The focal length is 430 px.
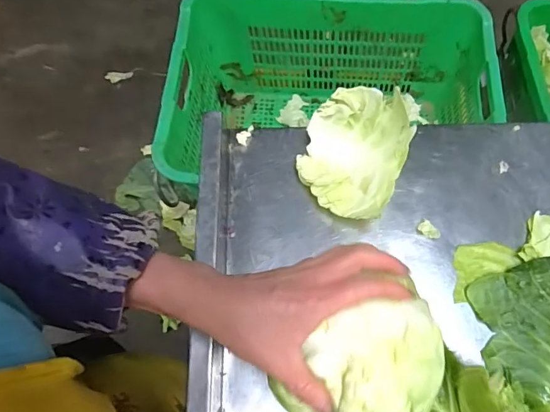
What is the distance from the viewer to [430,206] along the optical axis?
468mm

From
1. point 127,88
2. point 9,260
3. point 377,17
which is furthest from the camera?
point 127,88

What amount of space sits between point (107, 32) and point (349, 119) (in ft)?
4.343

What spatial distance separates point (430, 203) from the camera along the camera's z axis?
1.541ft

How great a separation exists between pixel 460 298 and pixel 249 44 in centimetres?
73.6

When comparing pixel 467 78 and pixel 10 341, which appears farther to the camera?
pixel 467 78

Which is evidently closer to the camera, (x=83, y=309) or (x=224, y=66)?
(x=83, y=309)

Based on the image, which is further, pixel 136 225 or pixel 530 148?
pixel 530 148

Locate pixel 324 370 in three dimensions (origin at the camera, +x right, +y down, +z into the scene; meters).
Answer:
(0.036, 0.118, 0.302)

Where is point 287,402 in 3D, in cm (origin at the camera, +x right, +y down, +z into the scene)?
(1.0, 14.5, 31.2)

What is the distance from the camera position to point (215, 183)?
468mm

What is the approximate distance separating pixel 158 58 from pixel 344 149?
1.134m

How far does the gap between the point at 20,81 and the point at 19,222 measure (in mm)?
1492

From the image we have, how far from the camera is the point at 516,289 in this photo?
406mm

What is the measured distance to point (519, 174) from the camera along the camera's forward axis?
47.3 cm

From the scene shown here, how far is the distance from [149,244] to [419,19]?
77.7cm

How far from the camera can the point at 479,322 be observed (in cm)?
41.7

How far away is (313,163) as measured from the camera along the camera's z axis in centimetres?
47.7

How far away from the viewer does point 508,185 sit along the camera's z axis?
0.469 metres

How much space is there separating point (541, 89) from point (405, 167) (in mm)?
469

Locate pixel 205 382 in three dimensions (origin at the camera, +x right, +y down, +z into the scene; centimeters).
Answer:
(-6.1, 16.2, 40.0)

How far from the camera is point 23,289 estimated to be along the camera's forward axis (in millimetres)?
281

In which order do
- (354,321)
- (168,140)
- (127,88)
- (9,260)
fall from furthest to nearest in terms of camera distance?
(127,88)
(168,140)
(354,321)
(9,260)
